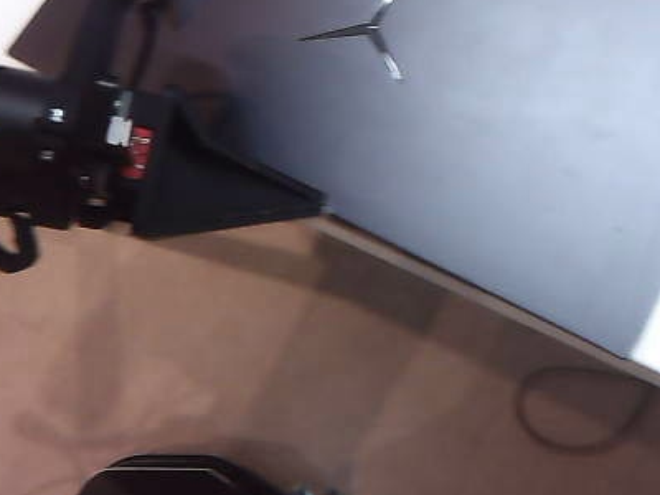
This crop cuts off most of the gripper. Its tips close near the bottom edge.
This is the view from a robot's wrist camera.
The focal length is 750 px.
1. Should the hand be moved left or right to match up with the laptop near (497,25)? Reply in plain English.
The answer is right.
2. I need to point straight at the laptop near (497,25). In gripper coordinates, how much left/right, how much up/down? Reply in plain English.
The gripper should go 6.1 cm right and 4.0 cm down.
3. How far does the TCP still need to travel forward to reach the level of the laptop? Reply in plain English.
About 30.6 cm.
